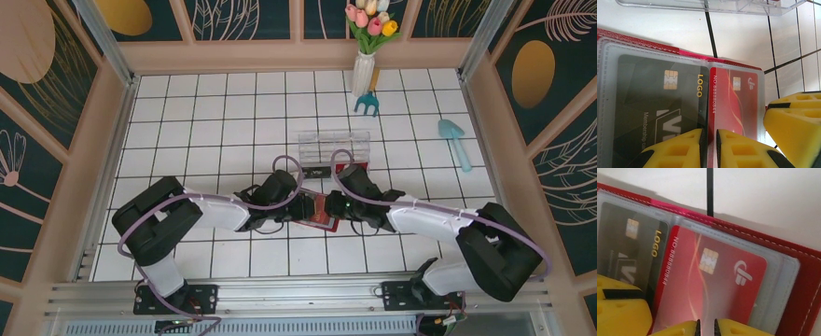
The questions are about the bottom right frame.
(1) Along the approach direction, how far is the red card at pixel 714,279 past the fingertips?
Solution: About 2.2 cm, forward only.
